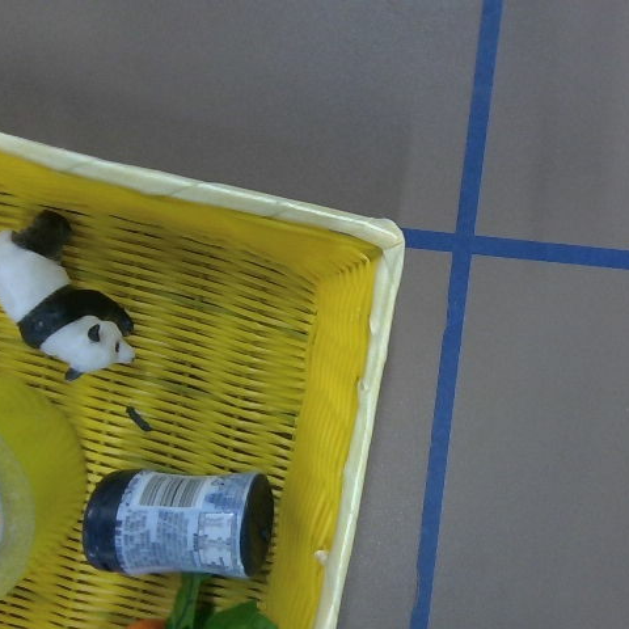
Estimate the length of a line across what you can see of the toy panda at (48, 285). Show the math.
True size ≈ 7.5 cm
Edges: (14, 232), (101, 368)
Size in the image = √((101 − 14)² + (368 − 232)²) = 161 px
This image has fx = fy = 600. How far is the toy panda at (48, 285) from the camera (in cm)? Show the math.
Depth = focal length × true size / size in the image = 600 × 7.5 / 161 = 28.0 cm
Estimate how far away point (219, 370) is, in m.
0.32
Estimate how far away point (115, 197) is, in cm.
26.8
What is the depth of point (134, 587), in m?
0.33
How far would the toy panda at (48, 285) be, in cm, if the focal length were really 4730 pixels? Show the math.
Depth = focal length × true size / size in the image = 4730 × 7.5 / 161 = 220.3 cm
